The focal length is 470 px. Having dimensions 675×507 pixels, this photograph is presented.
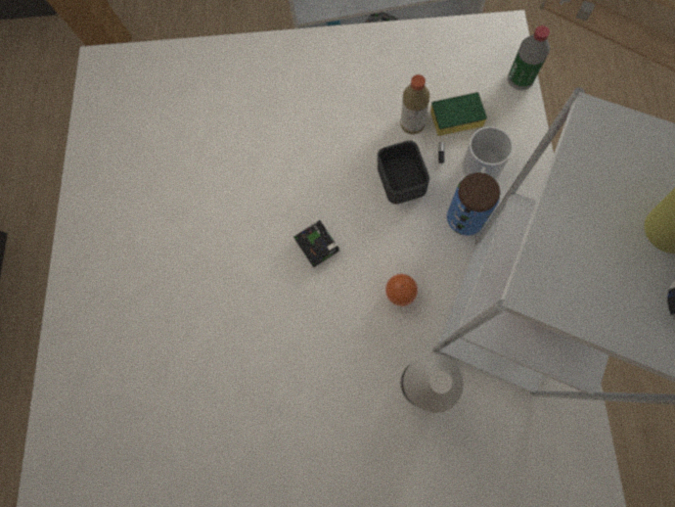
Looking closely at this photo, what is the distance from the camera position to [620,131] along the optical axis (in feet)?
1.537

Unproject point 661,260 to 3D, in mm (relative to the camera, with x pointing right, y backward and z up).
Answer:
(306, -430, -7)

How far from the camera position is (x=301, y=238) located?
1021 mm

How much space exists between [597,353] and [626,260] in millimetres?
286

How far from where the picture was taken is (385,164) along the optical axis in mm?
1078

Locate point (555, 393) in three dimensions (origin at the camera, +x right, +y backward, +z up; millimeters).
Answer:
(372, -792, -240)

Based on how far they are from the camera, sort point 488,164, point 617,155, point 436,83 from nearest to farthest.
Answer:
point 617,155, point 488,164, point 436,83

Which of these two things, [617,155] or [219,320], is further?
[219,320]

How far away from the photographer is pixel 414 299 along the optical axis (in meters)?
0.957

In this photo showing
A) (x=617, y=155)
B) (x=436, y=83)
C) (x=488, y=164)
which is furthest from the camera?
(x=436, y=83)

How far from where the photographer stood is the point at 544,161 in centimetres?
105.0

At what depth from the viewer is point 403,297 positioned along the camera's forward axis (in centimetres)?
93.8

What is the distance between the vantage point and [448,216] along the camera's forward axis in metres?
1.005

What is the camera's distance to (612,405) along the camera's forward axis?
64.71 inches

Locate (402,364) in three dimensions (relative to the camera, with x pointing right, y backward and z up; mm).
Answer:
(133, -958, -226)

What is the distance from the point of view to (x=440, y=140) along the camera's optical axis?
1.087m

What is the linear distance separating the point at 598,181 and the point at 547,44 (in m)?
0.678

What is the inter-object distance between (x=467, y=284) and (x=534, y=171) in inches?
12.43

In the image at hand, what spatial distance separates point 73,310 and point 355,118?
2.512 feet

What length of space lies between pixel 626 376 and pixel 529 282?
1562 millimetres

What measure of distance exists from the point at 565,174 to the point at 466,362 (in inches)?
21.99

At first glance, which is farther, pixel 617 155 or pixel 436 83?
pixel 436 83

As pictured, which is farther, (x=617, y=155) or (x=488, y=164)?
(x=488, y=164)
